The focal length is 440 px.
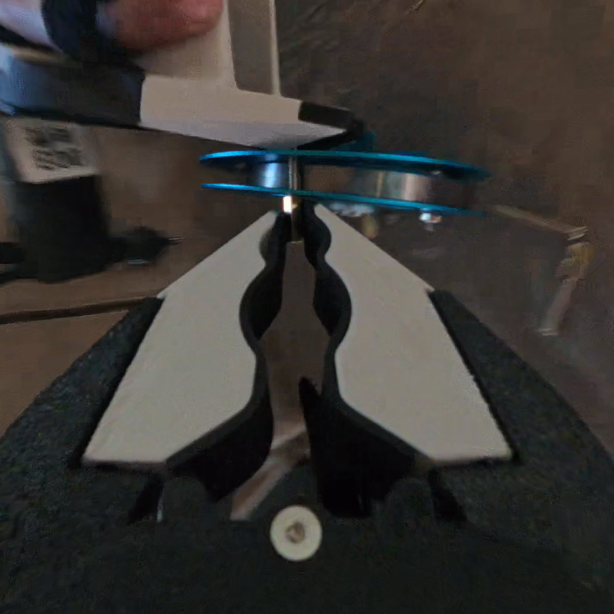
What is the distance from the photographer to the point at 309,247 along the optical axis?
0.127m

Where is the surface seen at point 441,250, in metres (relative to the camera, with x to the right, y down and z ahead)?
(0.069, -0.031, 0.224)

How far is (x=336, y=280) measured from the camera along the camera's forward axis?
9.9 centimetres

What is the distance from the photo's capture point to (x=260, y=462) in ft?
0.267

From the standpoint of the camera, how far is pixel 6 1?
0.457 feet

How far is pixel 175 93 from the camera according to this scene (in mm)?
125

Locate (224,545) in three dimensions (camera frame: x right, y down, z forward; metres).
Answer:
(-0.010, 0.027, 0.054)

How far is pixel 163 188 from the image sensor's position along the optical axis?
0.355m

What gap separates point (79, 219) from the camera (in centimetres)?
21.6

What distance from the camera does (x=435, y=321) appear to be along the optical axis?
3.49 inches

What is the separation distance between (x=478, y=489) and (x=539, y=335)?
16.2 centimetres

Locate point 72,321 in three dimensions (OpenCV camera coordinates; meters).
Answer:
(-0.163, 0.007, 0.306)

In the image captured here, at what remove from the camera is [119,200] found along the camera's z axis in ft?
1.108

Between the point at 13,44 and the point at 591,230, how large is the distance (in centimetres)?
24.4
